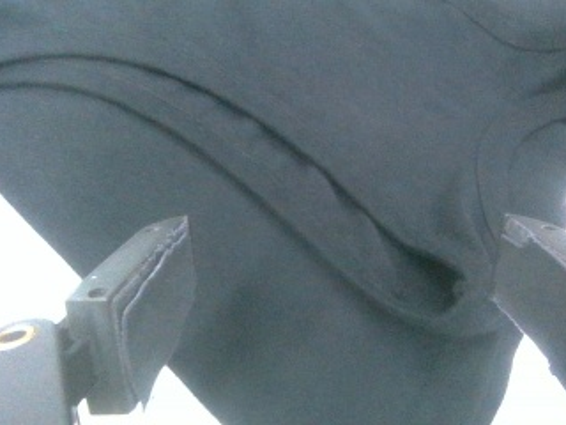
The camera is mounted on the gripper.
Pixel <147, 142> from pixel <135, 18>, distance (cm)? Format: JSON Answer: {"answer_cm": 8.0}
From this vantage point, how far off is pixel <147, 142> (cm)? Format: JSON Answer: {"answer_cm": 17.0}
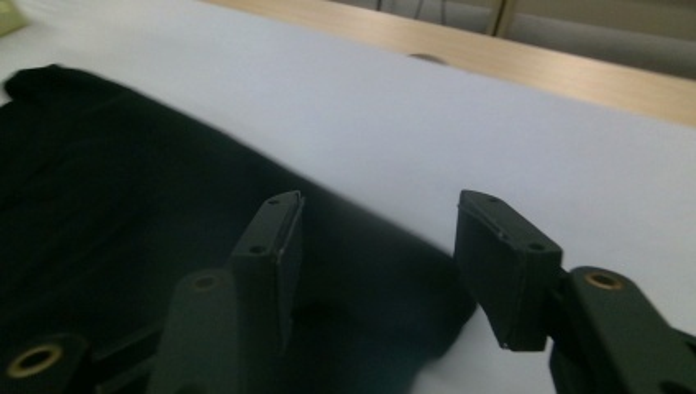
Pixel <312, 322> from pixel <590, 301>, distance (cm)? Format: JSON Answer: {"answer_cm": 12.2}
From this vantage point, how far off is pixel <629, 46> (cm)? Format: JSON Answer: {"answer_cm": 131.0}
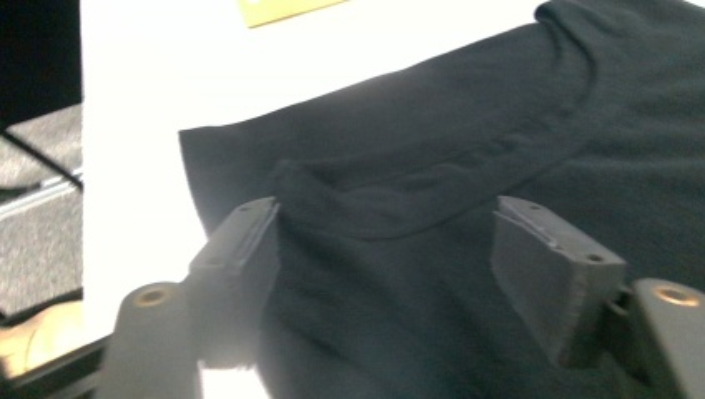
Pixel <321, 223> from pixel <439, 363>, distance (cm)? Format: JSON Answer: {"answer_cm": 7.1}
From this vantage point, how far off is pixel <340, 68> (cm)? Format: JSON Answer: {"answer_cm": 23.0}
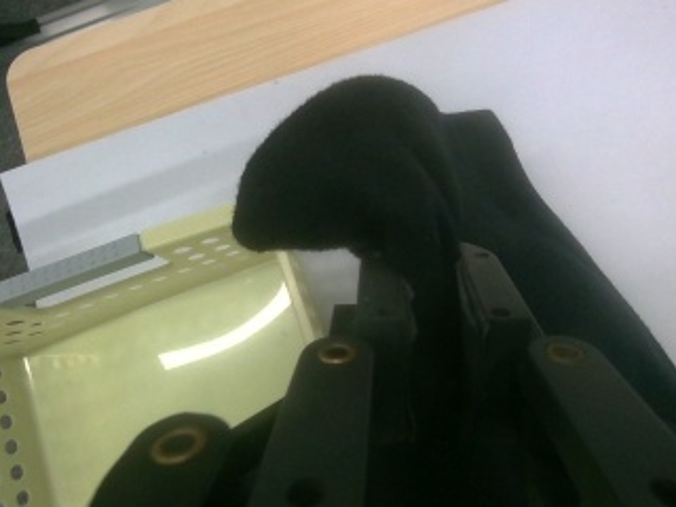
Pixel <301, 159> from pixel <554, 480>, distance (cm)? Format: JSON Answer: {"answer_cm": 8.3}
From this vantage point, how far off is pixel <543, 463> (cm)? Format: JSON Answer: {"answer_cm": 6.4}
